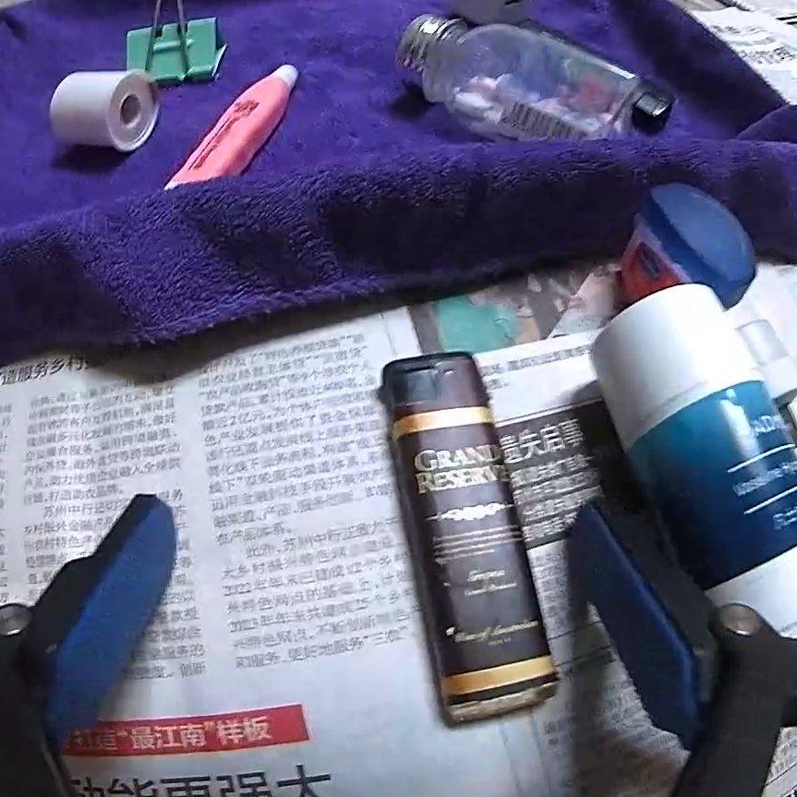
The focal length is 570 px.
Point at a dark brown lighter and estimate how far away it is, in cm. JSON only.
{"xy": [481, 607], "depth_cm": 9.9}
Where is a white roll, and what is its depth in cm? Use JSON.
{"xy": [96, 107], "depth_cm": 16.4}
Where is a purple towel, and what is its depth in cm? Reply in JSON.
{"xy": [9, 245], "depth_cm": 11.5}
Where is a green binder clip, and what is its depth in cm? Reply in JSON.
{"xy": [178, 53], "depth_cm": 20.3}
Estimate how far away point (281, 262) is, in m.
0.131
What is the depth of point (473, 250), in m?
0.142
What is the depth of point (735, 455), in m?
0.089
